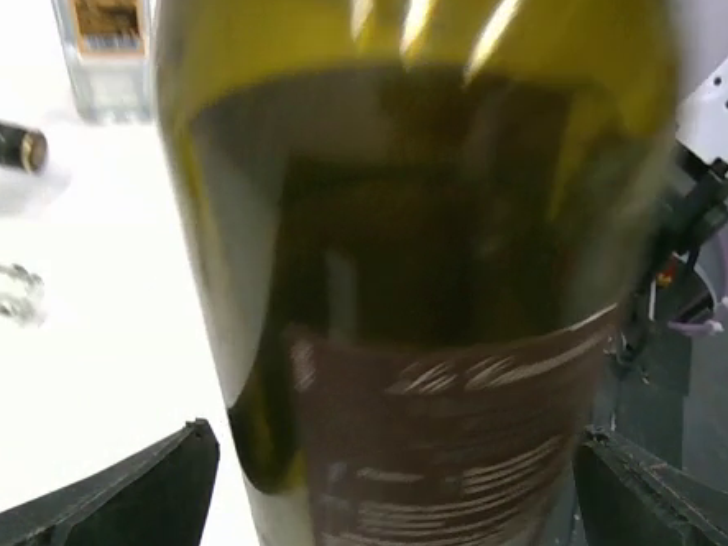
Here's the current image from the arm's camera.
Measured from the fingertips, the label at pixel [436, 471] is 5 centimeters away.
